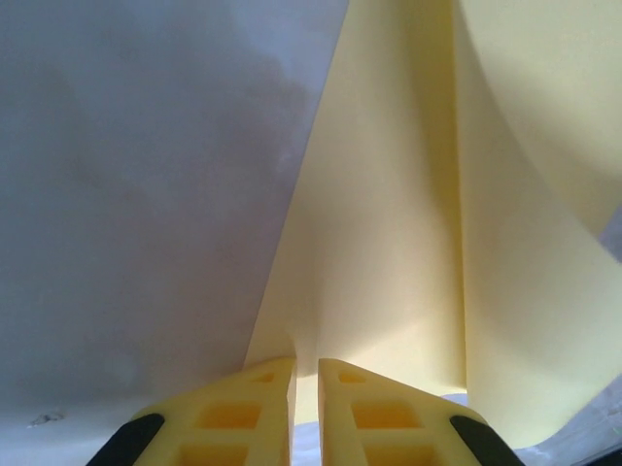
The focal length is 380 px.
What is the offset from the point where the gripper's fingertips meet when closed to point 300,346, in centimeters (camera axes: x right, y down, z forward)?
(-0.2, -0.8, -0.4)

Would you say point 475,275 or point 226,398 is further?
point 475,275

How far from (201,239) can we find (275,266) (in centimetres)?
1.6

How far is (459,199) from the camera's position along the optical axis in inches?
3.20

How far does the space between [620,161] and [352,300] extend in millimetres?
77

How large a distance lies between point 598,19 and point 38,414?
0.13 meters

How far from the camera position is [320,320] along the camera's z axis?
0.09 metres

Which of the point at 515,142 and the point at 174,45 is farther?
the point at 515,142

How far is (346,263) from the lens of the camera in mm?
80

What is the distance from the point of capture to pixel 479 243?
0.09m

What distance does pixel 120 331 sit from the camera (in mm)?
69

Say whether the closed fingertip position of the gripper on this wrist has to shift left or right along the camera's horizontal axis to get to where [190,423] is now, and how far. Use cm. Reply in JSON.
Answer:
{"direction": "left", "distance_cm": 2.0}

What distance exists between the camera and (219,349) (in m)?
0.08

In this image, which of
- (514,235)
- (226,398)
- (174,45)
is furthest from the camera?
(514,235)

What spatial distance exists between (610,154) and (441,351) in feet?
0.22

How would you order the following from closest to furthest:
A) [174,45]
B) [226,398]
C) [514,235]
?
[174,45] → [226,398] → [514,235]

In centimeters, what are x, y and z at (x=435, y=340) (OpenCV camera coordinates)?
(3.7, 2.9, 10.7)

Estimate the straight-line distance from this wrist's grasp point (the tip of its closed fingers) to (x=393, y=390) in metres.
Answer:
0.03

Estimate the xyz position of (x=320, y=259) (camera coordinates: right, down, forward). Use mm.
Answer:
(3, 5, 77)

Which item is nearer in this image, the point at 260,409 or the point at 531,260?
the point at 260,409

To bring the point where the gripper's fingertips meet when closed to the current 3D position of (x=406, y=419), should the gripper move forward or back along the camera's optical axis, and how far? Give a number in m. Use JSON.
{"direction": "back", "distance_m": 0.024}

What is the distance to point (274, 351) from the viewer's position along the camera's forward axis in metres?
0.09

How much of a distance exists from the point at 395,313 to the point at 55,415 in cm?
7.5

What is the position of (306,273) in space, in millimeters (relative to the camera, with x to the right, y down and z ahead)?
(0, 8, 78)

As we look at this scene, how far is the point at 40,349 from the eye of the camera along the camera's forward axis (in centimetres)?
6.5

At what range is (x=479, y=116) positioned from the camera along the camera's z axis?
0.07 metres

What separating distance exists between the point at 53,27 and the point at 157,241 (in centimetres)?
3.2
